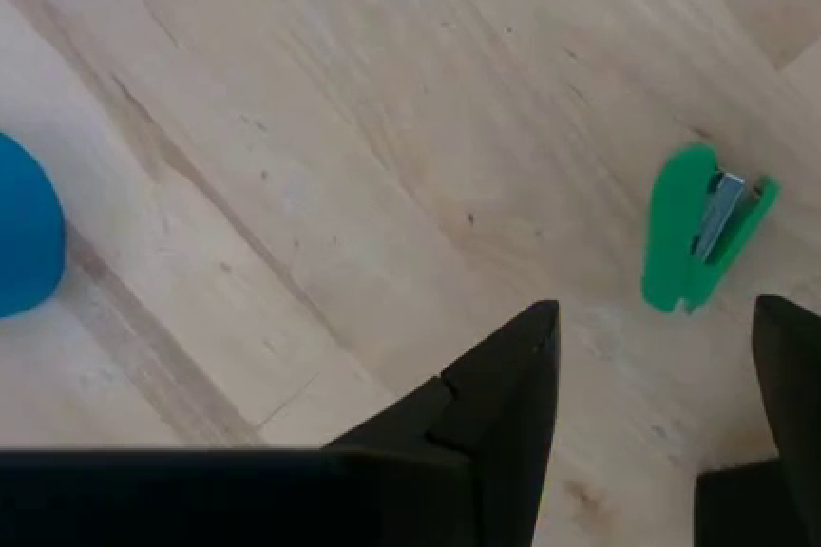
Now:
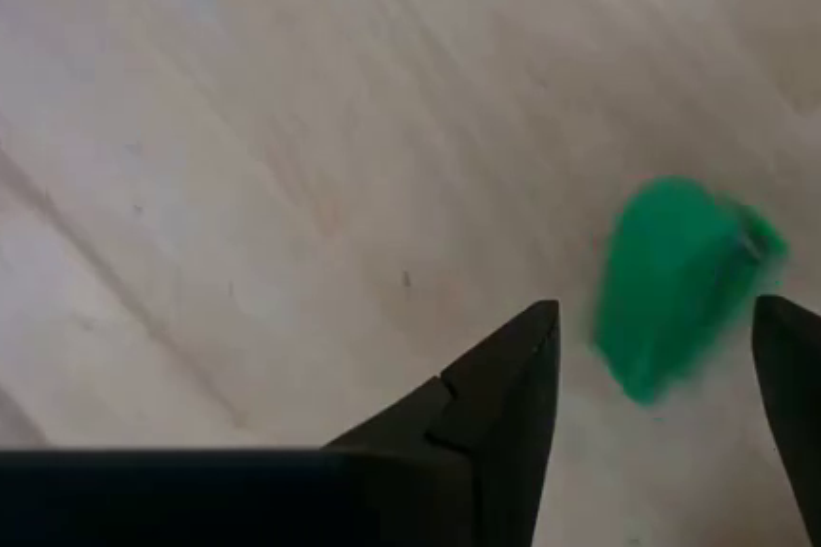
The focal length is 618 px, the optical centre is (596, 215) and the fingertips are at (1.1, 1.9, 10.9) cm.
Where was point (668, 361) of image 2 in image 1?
[689, 293]
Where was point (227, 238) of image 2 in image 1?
[333, 195]
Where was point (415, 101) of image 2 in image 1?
[477, 79]
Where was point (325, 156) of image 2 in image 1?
[408, 126]
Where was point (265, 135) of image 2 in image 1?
[360, 112]
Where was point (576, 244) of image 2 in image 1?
[608, 185]
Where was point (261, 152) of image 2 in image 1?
[357, 126]
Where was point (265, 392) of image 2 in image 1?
[364, 318]
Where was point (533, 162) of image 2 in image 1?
[571, 121]
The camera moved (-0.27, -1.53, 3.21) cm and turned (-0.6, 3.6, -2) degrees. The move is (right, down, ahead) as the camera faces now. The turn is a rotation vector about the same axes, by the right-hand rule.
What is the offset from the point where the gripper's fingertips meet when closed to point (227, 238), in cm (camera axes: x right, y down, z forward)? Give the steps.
Match in image 1: (333, 195)
Lens distortion: small
Without the rotation = (333, 195) rotated by (0.6, -3.6, 2) degrees = (287, 178)
Shift in x = 287 - 227 = 60 px
Pixels from centre = 287 - 596 = -309 px
Depth = (focal length * move right - pixels from centre * move ahead) / shift = (618 * (-0.27) - (-309) * 3.21) / 60 = (-166.86 - (-991.89)) / 60 = 825.03 / 60 = 13.8 cm
Right of the camera = (x - centre x) * depth / focal length = (227 - 596) * 13.8 / 618 = -8.2 cm
Down from the camera = (y - centre y) * depth / focal length = (238 - 215) * 13.8 / 618 = 0.5 cm
Offset = (right, down, depth) - fingertips = (-8.2, 0.5, 13.8) - (1.1, 1.9, 10.9) = (-9.3, -1.4, 2.9) cm
Is that point where the fingertips would close? no
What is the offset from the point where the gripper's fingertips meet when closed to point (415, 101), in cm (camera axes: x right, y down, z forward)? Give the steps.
Match in image 1: (477, 79)
Lens distortion: small
Without the rotation = (477, 79) rotated by (0.6, -3.6, 2) degrees = (441, 65)
Shift in y = 65 - 101 = -36 px
Pixels from centre = 65 - 215 = -150 px
Depth = (focal length * move down - pixels from centre * move ahead) / shift = (618 * (-1.53) - (-150) * 3.21) / (-36) = (-945.54 - (-481.5)) / (-36) = -464.04 / (-36) = 12.9 cm
Right of the camera = (x - centre x) * depth / focal length = (415 - 596) * 12.9 / 618 = -3.8 cm
Down from the camera = (y - centre y) * depth / focal length = (101 - 215) * 12.9 / 618 = -2.4 cm
Offset = (right, down, depth) - fingertips = (-3.8, -2.4, 12.9) - (1.1, 1.9, 10.9) = (-4.9, -4.3, 2.0) cm
Is that point where the fingertips would close? no
